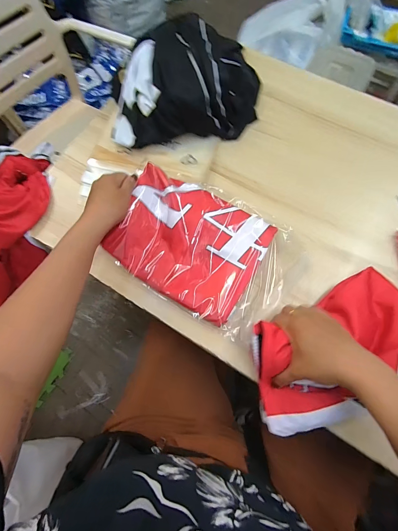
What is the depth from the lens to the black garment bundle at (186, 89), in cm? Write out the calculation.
Edge pixels: (113, 80), (260, 80)
Physical size parallel to the image plane ≈ 28.3 cm
Size in the image = 260 - 113 = 147 px
Focal length ≈ 280 px
Depth = focal length * physical size / size in the image = 280 * 28.3 / 147 = 53.9 cm
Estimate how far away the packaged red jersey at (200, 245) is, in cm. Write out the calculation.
Edge pixels: (132, 191), (260, 264)
Physical size parallel to the image plane ≈ 24.0 cm
Size in the image = sqrt((260 - 132)^2 + (264 - 191)^2) = 147 px
Depth = focal length * physical size / size in the image = 280 * 24.0 / 147 = 45.7 cm
